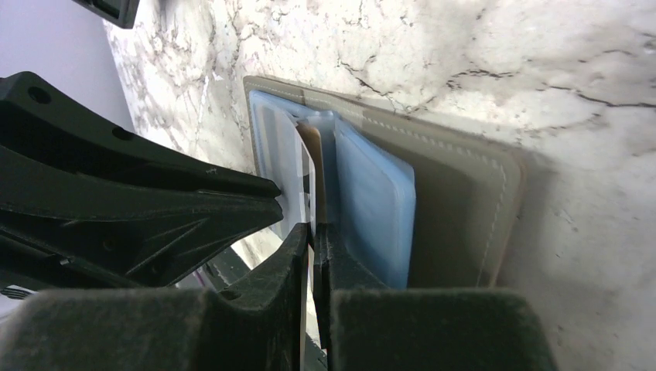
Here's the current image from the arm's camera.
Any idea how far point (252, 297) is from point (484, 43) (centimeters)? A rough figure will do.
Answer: 8 cm
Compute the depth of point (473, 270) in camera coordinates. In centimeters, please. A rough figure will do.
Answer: 11 cm
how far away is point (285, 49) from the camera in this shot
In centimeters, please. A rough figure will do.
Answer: 16 cm
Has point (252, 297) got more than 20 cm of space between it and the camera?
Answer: No
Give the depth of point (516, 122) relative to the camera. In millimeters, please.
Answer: 86 mm
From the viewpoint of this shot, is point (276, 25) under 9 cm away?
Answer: No
